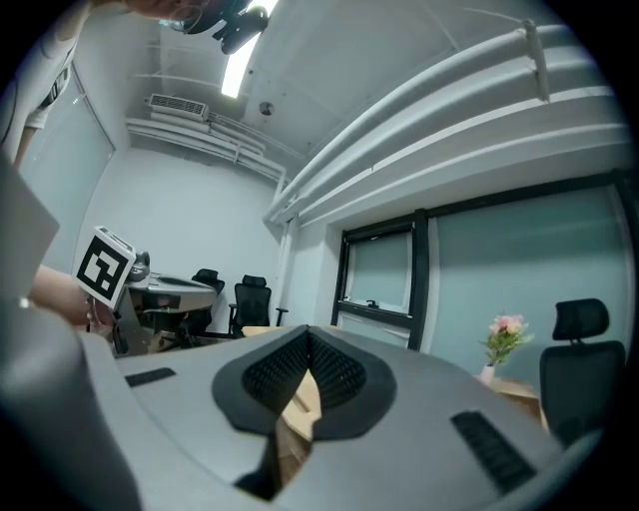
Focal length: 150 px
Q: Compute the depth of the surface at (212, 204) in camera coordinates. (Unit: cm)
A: 196.5 centimeters
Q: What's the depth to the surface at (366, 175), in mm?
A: 1131 millimeters
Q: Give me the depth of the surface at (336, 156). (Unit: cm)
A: 95.2 centimeters
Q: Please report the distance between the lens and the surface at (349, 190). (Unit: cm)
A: 135.9 centimeters
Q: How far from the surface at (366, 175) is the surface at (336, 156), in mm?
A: 333 millimeters
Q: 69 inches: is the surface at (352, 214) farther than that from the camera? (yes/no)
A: no
